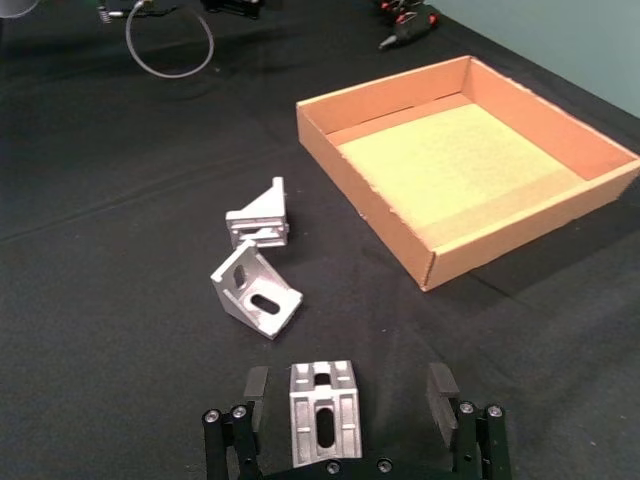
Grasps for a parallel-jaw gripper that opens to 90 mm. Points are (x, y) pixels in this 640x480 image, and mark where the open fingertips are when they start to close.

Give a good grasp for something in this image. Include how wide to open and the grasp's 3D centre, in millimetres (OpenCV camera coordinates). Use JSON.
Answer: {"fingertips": [[225, 342], [275, 248]], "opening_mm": 75, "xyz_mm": [-43, 33, 257]}

